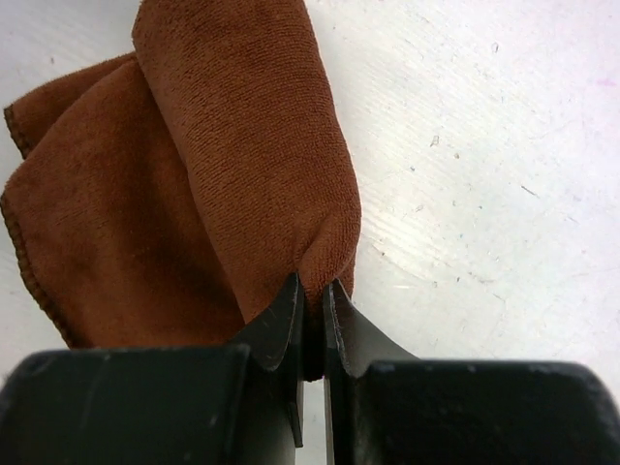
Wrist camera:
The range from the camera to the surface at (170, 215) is 17 centimetres.
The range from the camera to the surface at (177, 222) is 17 centimetres.
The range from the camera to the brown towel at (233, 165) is 14 centimetres.
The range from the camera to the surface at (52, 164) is 16 centimetres.
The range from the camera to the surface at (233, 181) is 14 centimetres.
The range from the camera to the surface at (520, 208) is 22 centimetres.
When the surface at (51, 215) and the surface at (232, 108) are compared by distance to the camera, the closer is the surface at (232, 108).
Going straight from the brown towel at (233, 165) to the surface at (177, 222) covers 5 centimetres.
